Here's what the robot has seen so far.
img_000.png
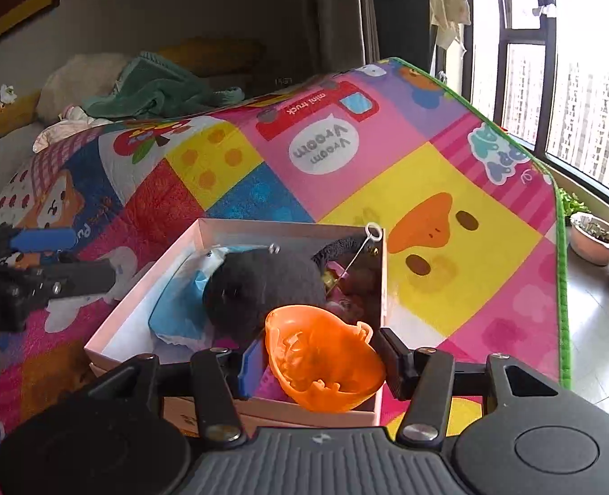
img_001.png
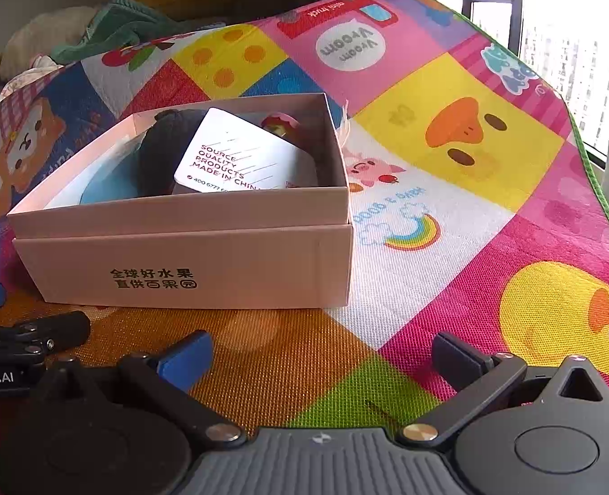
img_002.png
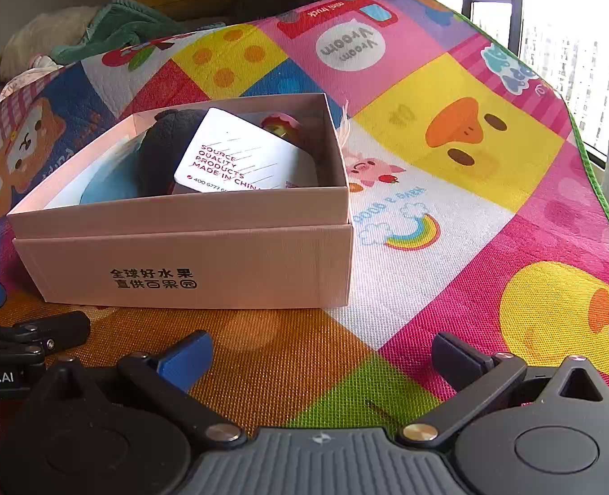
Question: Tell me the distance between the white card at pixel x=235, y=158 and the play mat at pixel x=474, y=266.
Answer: about 15.9 cm

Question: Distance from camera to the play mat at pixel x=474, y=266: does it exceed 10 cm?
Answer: yes

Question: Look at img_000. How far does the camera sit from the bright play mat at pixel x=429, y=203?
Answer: about 38.2 cm

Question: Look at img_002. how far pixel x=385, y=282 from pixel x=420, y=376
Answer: about 6.4 cm

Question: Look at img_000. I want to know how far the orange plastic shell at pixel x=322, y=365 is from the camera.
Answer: about 12.9 cm

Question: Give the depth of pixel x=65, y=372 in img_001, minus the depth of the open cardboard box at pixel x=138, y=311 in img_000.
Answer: -18.1 cm

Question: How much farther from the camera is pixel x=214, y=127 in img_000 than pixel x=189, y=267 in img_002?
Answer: 26.5 cm

